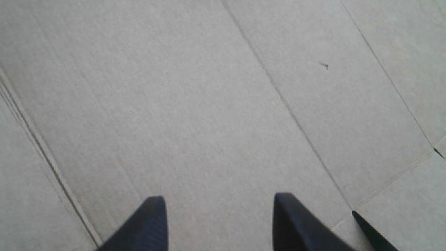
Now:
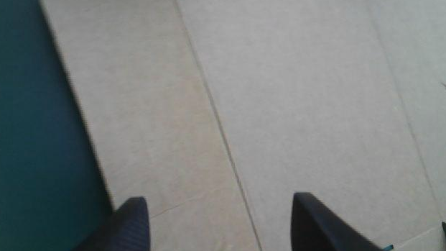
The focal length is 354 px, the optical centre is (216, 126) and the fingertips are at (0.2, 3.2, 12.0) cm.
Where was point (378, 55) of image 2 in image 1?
[244, 51]
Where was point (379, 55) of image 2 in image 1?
[245, 51]
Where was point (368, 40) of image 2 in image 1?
[228, 38]
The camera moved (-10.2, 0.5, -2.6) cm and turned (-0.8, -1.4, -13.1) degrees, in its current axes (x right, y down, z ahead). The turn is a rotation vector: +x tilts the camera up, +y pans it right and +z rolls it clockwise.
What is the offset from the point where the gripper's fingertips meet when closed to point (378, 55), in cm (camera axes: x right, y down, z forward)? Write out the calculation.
In image 1: (244, 51)
Lens distortion: small
Corrected for the turn = (244, 51) rotated by (0.8, 1.4, 13.1) degrees = (270, 55)
Parallax in x = 270 − 378 = -108 px
Pixels from centre = 270 − 216 = 54 px
Depth = (focal length × move right − pixels from centre × move ahead) / parallax = (354 × (-10.2) − 54 × (-2.6)) / (-108) = (-3610.8 − (-140.4)) / (-108) = -3470.4 / (-108) = 32.1 cm
Right of the camera ≈ 14.5 cm
Down from the camera ≈ -6.4 cm
Offset = (right, down, depth) − fingertips = (14.5, -6.4, 32.1) − (0.2, 3.2, 12.0) = (14.3, -9.6, 20.1) cm
Between the fingers? no
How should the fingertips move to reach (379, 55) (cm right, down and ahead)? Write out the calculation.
In image 1: (245, 51)
Lens distortion: small
Corrected for the turn = (245, 51) rotated by (0.8, 1.4, 13.1) degrees = (271, 55)
Parallax in x = 271 − 379 = -108 px
Pixels from centre = 271 − 216 = 55 px
Depth = (focal length × move right − pixels from centre × move ahead) / parallax = (354 × (-10.2) − 55 × (-2.6)) / (-108) = (-3610.8 − (-143)) / (-108) = -3467.8 / (-108) = 32.1 cm
Right of the camera ≈ 14.6 cm
Down from the camera ≈ -6.4 cm
Offset = (right, down, depth) − fingertips = (14.6, -6.4, 32.1) − (0.2, 3.2, 12.0) = (14.4, -9.6, 20.1) cm
Between the fingers? no
